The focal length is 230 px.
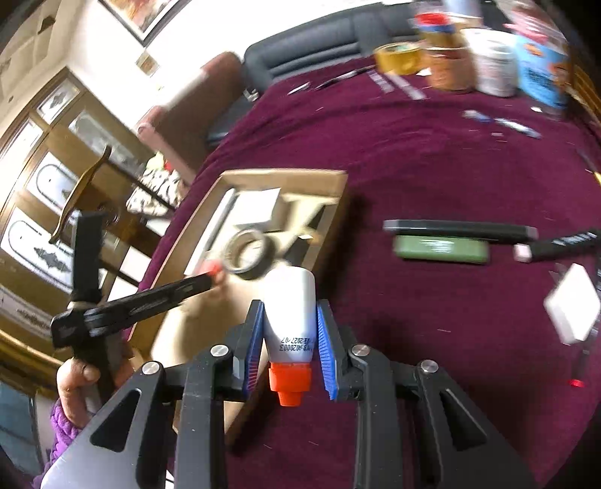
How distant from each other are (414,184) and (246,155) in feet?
0.94

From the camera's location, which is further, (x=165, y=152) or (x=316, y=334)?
(x=165, y=152)

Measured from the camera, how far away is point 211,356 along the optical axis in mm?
73

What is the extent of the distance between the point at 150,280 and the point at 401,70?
59.8 centimetres

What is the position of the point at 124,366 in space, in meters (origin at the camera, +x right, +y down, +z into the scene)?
(-0.144, 0.105, 0.145)

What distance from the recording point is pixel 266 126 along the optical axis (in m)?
0.41

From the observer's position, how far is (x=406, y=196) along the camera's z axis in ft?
0.66

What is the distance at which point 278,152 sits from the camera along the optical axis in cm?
34.5

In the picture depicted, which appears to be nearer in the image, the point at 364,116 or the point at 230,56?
the point at 364,116

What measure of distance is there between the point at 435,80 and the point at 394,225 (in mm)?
290

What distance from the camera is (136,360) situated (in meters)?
0.23

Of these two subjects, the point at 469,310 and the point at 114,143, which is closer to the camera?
the point at 469,310

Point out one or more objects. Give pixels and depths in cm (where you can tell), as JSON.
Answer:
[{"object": "orange cap", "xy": [290, 377], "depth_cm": 9.5}, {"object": "green case", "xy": [441, 250], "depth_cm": 15.3}, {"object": "yellow tape roll", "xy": [398, 56]}]

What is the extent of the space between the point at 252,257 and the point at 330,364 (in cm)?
19.1

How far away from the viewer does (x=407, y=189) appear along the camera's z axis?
0.673 ft

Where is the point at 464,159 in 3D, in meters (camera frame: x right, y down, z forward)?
(0.191, -0.094, 0.184)

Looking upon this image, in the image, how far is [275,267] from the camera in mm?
233

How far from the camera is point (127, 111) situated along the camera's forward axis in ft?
6.82
